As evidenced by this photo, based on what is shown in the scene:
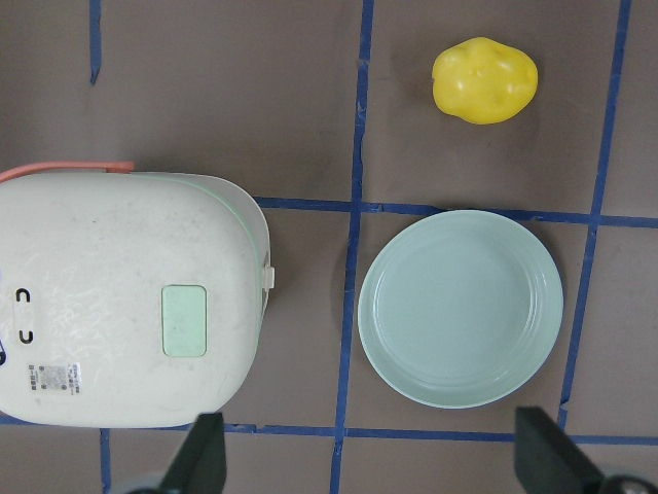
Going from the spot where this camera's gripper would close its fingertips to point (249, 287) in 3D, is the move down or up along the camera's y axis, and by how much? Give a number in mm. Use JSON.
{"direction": "up", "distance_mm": 34}

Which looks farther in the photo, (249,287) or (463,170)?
(463,170)

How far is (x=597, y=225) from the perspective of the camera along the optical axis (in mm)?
474

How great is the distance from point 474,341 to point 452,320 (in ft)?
0.10

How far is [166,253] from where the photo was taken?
280 millimetres

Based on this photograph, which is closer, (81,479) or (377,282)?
(377,282)

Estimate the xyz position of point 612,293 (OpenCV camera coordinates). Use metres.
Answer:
(0.288, 0.046, 0.487)

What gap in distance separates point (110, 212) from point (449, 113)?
29.7 centimetres

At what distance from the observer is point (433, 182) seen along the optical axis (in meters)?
0.46

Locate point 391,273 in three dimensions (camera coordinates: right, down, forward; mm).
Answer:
(59, 24, 461)

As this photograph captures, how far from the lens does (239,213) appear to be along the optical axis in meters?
0.31

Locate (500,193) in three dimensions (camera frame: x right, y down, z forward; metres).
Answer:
(0.165, -0.053, 0.465)

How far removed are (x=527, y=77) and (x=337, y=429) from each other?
38.6 centimetres

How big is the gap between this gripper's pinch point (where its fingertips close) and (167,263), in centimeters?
16.9

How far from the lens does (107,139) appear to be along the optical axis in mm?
444

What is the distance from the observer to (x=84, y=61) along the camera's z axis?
1.416ft

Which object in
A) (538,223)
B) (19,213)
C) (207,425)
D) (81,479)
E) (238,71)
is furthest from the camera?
(81,479)

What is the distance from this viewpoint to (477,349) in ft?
1.59

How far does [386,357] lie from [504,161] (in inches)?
8.79

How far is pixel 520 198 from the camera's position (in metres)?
0.47

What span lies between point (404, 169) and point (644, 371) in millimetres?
336

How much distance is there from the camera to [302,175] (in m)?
0.46

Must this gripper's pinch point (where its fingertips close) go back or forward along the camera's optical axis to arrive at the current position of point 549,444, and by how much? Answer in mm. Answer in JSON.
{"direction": "back", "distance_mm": 35}

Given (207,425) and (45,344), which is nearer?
(207,425)

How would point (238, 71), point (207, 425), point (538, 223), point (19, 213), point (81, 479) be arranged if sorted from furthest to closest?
point (81, 479)
point (538, 223)
point (238, 71)
point (19, 213)
point (207, 425)

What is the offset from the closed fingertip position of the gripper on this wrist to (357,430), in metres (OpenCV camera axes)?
(0.016, 0.135, 0.345)

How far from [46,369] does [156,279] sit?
0.09m
